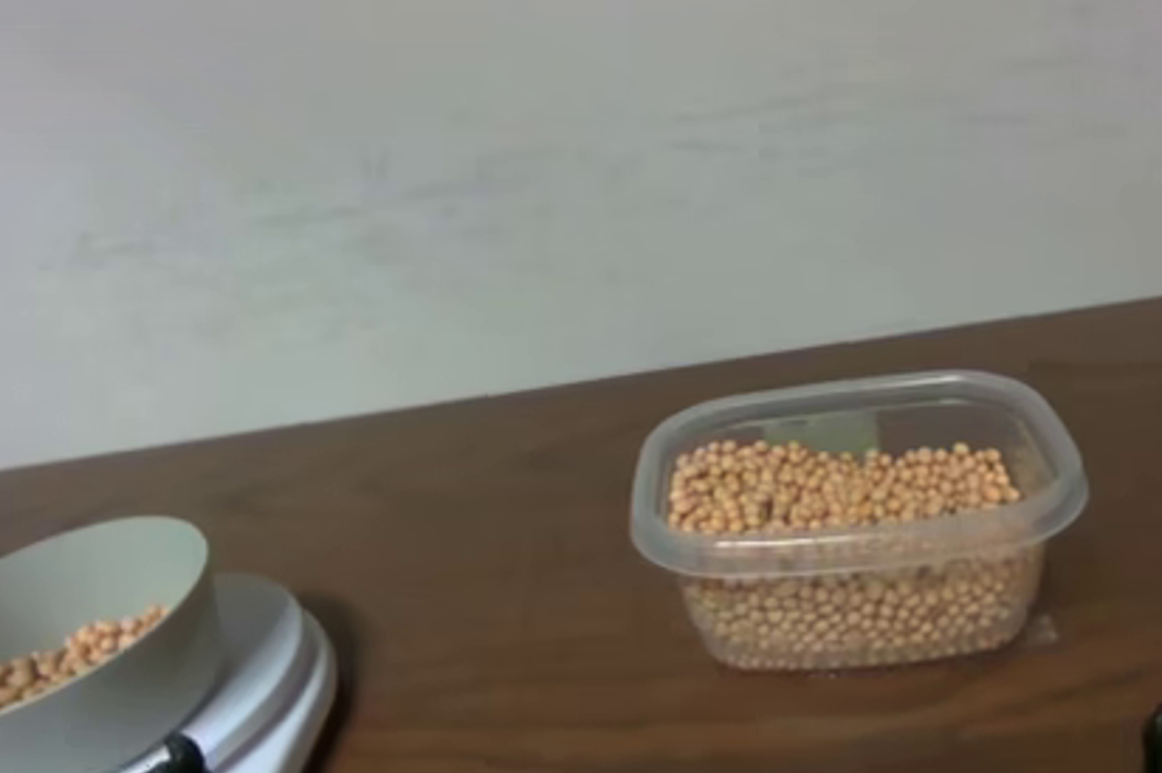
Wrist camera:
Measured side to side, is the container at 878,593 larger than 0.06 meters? Yes.
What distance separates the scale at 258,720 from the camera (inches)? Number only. 13.3
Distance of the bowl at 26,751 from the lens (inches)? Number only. 11.3
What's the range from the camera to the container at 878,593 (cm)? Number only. 32.1
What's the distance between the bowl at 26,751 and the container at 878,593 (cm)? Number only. 28.3
